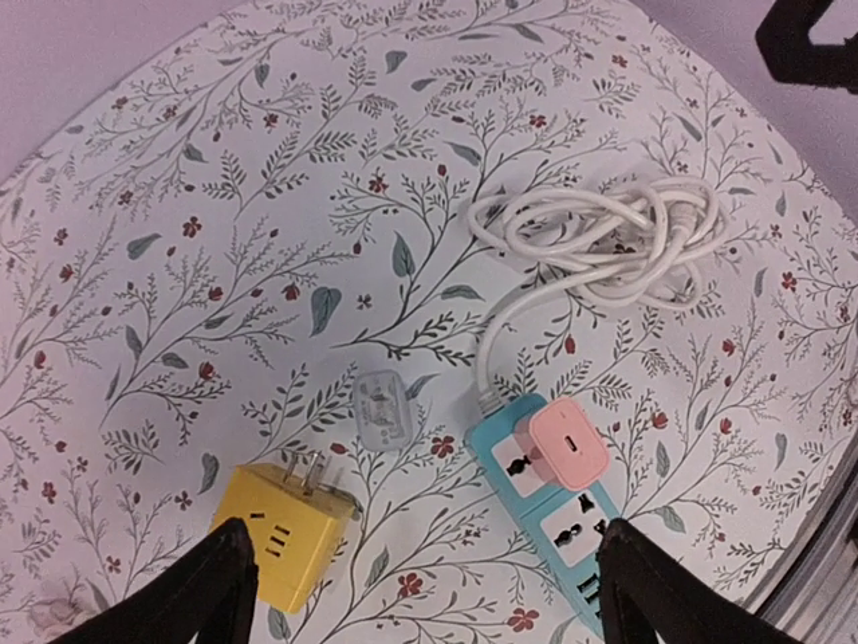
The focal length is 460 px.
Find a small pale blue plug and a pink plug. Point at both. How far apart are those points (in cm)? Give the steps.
Small pale blue plug: at (377, 405), depth ≈ 23.1 cm
Pink plug: at (566, 446), depth ≈ 19.5 cm
Gap in the image plane ≈ 8.9 cm
Depth gap = 23.1 - 19.5 = 3.6 cm
Straight-line distance = √(gap in the image plane² + depth gap²) = √(8.9² + 3.6²) = 9.6 cm
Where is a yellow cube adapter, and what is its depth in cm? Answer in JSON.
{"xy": [282, 530], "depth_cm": 19.6}
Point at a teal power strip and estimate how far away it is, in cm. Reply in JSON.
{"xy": [570, 535], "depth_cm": 22.1}
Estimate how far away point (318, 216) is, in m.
0.308
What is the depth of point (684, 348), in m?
0.281
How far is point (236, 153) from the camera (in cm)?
32.4
